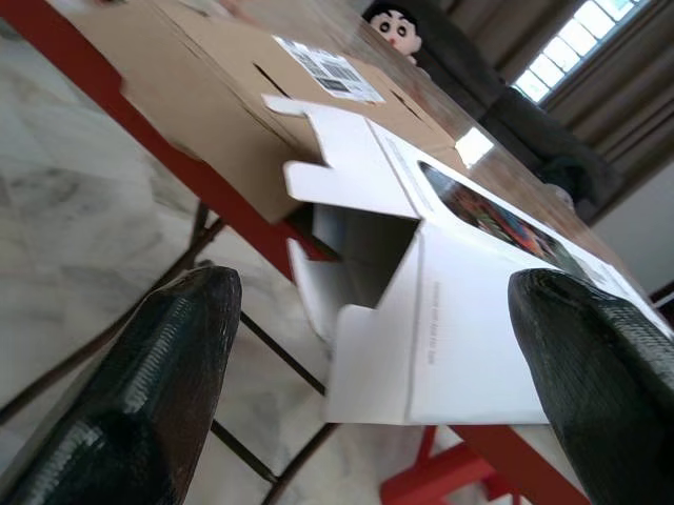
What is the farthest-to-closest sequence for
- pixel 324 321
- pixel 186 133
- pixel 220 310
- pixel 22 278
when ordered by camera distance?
pixel 22 278, pixel 186 133, pixel 324 321, pixel 220 310

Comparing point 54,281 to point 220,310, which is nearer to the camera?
point 220,310

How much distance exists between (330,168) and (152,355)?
0.257ft

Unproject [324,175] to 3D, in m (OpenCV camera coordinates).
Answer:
(-0.005, -0.022, 0.121)

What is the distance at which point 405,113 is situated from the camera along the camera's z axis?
13.11 inches

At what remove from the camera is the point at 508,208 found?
21.8 centimetres

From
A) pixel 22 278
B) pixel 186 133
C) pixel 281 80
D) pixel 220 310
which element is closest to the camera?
pixel 220 310

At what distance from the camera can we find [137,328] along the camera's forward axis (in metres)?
0.07

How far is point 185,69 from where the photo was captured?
154mm

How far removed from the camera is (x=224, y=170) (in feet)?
0.46

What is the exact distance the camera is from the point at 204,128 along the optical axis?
145 millimetres

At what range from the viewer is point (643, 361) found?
6.1 centimetres

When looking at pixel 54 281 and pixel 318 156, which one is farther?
pixel 54 281

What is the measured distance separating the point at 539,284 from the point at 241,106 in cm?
11.7

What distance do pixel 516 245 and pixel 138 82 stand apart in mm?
158

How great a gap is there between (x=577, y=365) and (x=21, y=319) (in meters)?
0.95

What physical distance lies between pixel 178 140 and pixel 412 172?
0.266ft

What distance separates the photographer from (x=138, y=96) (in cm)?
14.4

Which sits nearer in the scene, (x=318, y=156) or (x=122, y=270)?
(x=318, y=156)

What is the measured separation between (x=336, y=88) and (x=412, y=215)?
0.503ft

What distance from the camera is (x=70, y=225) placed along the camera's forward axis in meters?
0.92

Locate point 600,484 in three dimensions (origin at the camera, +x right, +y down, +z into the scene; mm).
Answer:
(42, 38, 68)

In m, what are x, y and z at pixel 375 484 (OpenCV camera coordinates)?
(0.075, 0.530, 0.960)
